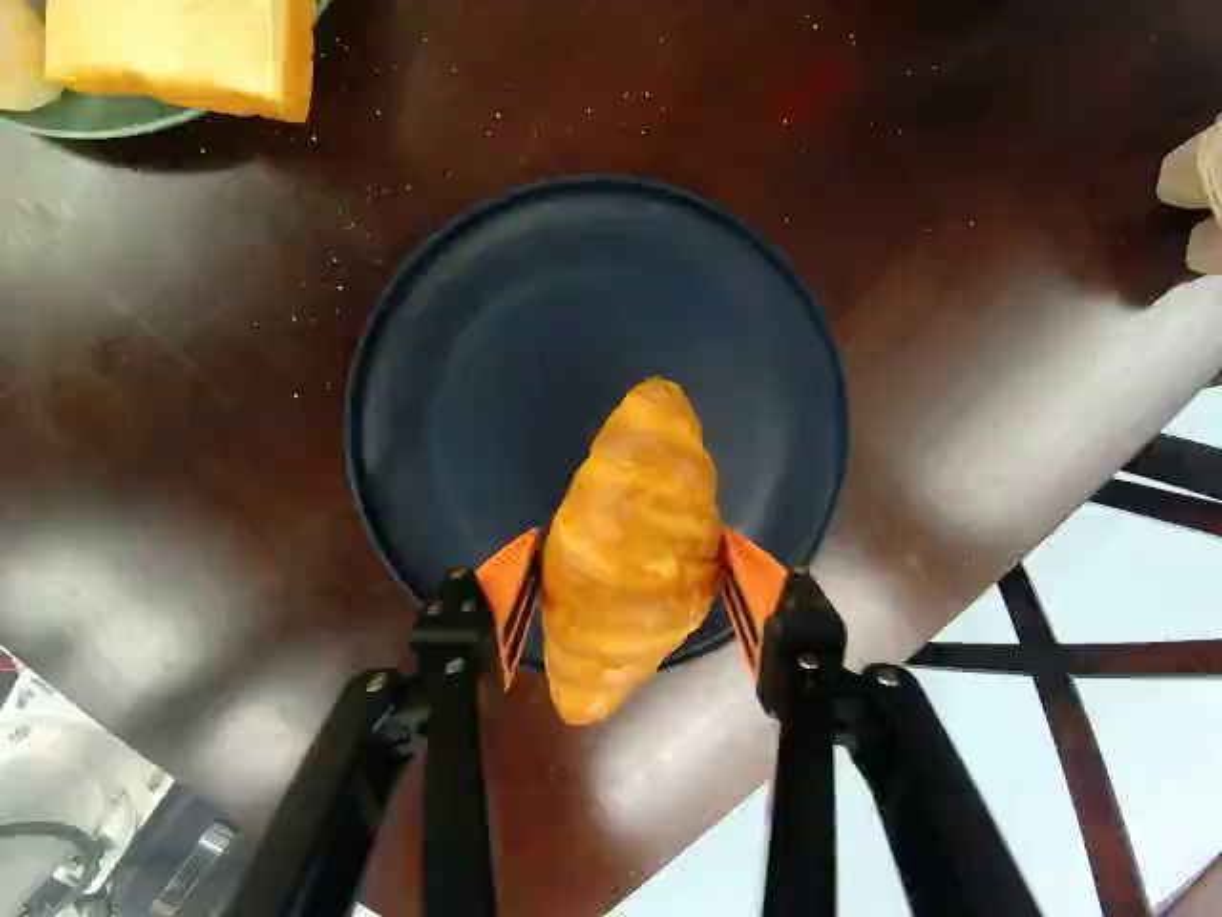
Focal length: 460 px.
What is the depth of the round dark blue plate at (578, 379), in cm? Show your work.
True size ≈ 24.8 cm
Edge pixels: (348, 399), (836, 358)
Apparent size = √((836 - 348)² + (399 - 358)²) = 490 px
Distance from the camera = focal length × true size / apparent size = 460 × 24.8 / 490 = 23.3 cm
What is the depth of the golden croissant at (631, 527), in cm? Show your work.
True size ≈ 11.3 cm
Edge pixels: (631, 390), (631, 690)
Apparent size = 690 - 390 = 300 px
Distance from the camera = focal length × true size / apparent size = 460 × 11.3 / 300 = 17.3 cm
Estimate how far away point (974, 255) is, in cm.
24.7
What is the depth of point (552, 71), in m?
0.216
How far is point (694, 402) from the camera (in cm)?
24.6
